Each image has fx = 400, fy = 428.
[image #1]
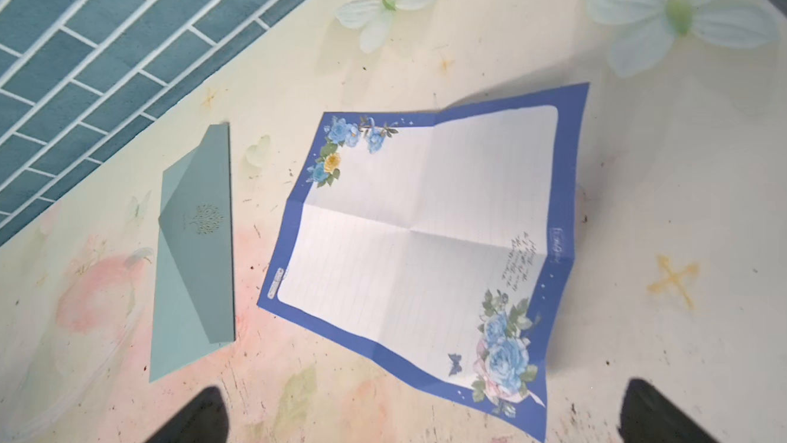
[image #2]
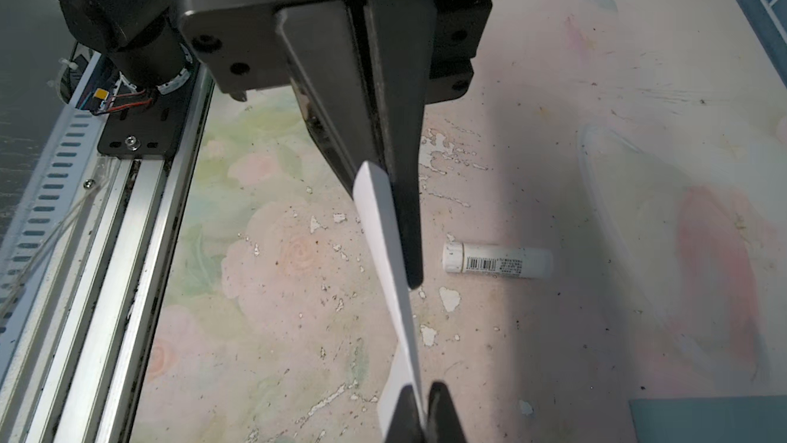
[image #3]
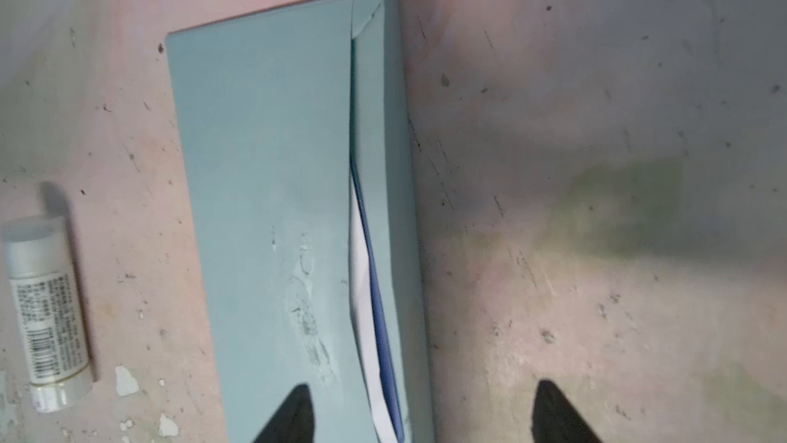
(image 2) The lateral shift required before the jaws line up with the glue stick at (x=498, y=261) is 7.4 cm right.
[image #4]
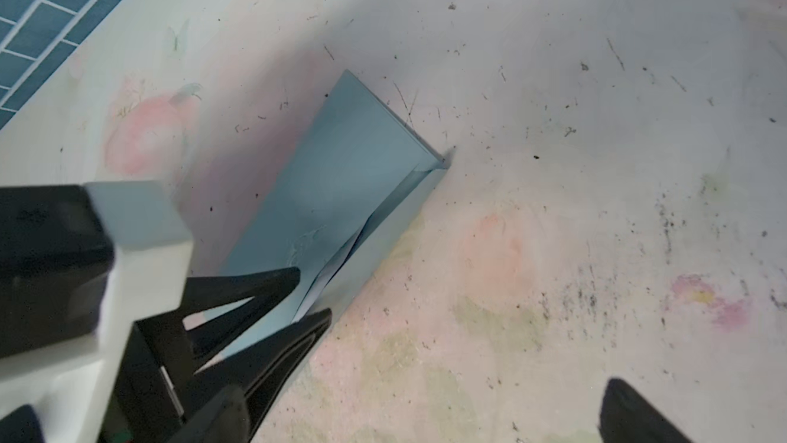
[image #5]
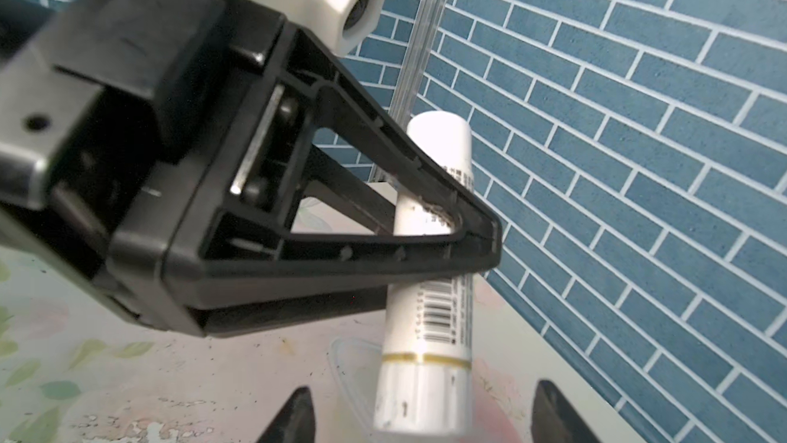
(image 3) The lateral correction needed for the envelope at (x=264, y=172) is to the left.
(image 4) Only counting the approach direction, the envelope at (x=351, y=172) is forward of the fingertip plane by 18.4 cm.
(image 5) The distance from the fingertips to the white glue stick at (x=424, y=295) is 2.4 cm.
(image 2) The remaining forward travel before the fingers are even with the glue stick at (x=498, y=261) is 22.4 cm.
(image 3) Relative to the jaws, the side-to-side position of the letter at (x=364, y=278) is 1.9 cm left.
